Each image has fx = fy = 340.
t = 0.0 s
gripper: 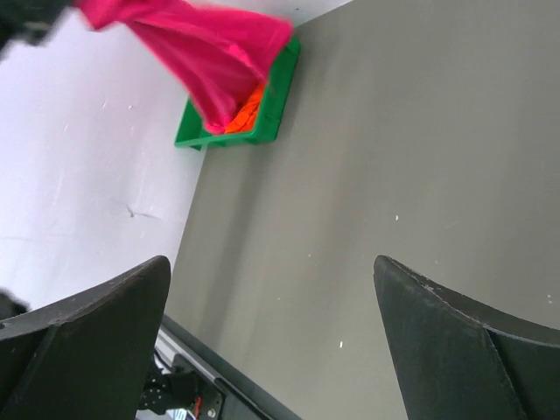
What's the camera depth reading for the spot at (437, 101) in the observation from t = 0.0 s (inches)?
17.7 inches
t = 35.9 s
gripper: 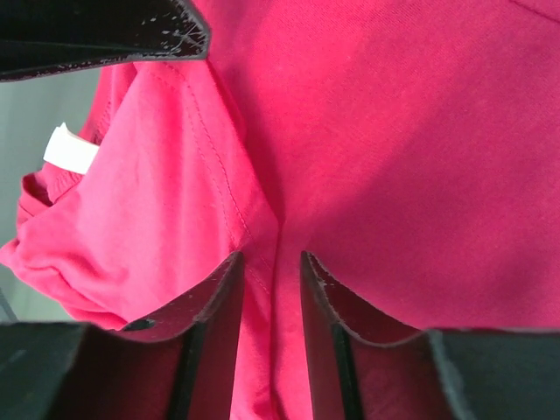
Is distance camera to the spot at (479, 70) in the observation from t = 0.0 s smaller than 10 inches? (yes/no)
No
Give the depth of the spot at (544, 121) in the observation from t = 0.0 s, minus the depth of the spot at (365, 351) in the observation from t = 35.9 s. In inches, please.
12.0 inches
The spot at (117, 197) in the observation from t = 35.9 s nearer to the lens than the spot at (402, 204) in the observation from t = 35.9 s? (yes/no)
No
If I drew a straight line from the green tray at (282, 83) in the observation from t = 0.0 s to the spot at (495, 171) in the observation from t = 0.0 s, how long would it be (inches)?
17.4 inches
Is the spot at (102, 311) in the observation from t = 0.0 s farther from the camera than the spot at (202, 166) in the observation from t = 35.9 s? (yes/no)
No
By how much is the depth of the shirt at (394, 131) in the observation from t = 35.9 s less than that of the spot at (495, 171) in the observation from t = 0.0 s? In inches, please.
10.0 inches
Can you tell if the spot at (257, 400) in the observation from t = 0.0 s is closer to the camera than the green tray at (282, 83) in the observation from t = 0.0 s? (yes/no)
Yes
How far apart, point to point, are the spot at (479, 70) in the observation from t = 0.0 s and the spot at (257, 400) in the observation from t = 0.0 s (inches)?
22.5 inches
